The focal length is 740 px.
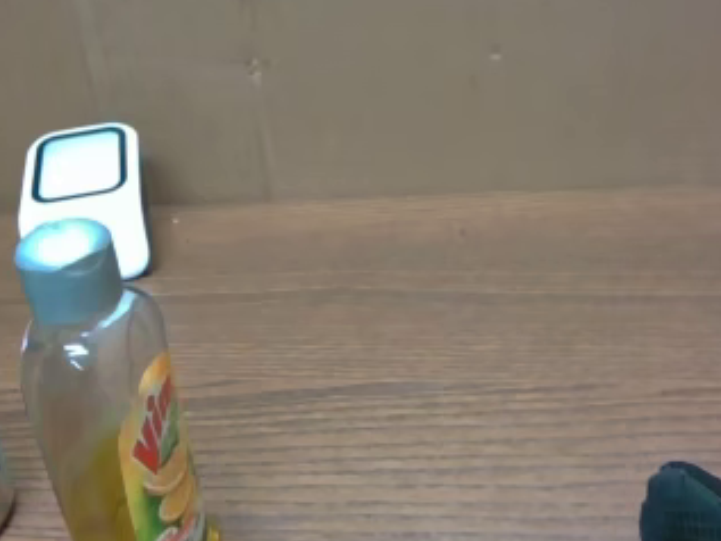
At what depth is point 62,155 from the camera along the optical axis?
55.7cm

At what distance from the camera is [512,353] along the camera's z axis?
430 mm

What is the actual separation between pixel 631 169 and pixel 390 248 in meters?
0.21

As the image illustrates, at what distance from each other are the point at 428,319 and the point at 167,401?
0.24 meters

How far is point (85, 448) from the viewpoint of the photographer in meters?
0.24

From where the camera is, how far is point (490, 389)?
0.41 meters

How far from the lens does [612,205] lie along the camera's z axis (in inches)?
23.01

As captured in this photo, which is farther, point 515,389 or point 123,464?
point 515,389

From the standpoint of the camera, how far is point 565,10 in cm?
55.1

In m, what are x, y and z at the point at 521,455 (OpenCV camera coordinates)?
(0.075, 0.086, 0.360)

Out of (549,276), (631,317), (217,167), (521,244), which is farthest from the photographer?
(217,167)

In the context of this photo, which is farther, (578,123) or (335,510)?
(578,123)

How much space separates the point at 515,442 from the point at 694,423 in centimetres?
8.5

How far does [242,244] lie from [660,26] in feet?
1.16

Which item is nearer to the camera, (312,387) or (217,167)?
(312,387)

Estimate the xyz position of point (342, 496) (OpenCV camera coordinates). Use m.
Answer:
(-0.009, 0.103, 0.345)

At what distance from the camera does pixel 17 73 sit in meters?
0.63

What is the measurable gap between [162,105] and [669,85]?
1.341ft

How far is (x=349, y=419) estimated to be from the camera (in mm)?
390

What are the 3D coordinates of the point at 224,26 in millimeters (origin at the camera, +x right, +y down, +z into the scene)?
(-112, -200, 584)

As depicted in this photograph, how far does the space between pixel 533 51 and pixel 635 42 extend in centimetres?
7.3

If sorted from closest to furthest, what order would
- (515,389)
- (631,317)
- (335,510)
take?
1. (335,510)
2. (515,389)
3. (631,317)

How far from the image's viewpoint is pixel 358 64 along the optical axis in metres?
0.59
